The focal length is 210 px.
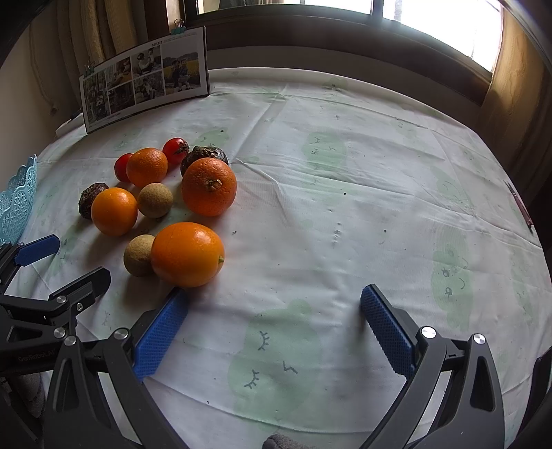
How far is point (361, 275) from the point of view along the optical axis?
119 mm

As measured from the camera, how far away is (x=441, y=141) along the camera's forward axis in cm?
23.1

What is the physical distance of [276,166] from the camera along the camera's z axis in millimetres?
178

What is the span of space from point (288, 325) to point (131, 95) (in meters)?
0.444

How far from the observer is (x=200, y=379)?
0.086 metres

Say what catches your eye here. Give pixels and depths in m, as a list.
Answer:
- large orange (187, 255): 0.096 m

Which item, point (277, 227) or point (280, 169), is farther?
point (280, 169)

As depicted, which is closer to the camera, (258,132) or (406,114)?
(258,132)

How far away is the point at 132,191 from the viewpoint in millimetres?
169

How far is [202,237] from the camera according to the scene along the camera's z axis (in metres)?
0.103

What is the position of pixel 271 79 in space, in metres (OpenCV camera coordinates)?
(-0.005, -0.285, 0.334)

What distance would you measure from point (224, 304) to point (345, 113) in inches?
10.83

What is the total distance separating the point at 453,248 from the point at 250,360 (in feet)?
0.561

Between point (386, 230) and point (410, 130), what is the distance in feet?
0.696

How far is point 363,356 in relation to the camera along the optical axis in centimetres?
9.1

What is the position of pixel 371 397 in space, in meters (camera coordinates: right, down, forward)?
(0.050, 0.088, 0.075)

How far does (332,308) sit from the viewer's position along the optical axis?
10.8 cm
